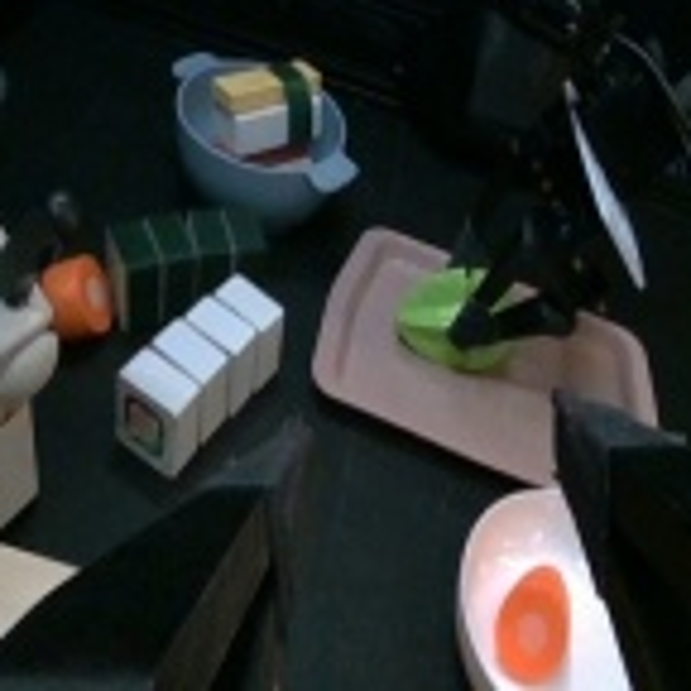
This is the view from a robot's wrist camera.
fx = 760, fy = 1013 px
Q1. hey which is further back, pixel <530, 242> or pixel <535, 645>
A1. pixel <530, 242>

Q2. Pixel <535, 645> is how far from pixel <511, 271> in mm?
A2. 178 mm

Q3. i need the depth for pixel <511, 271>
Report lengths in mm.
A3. 472 mm

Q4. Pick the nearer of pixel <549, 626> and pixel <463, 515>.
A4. pixel <549, 626>

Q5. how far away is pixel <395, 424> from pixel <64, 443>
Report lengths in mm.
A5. 193 mm

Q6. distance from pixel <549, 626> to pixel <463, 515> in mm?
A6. 86 mm

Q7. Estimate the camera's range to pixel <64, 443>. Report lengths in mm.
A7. 427 mm

